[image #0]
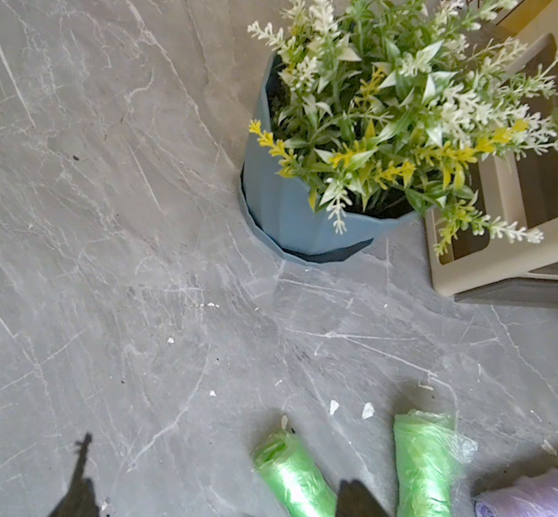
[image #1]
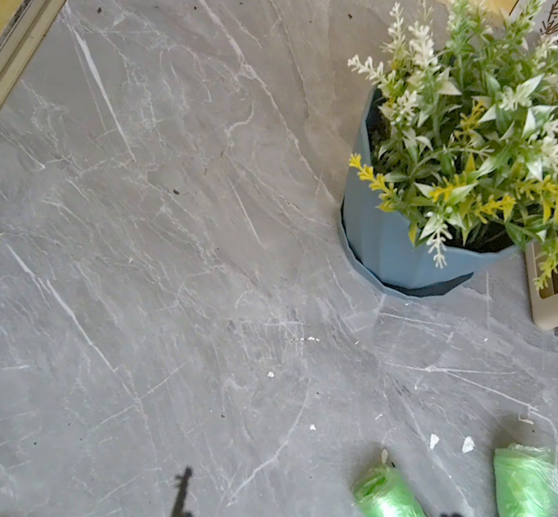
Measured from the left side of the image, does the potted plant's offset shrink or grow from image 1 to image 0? Shrink
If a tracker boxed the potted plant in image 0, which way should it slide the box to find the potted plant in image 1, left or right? Right
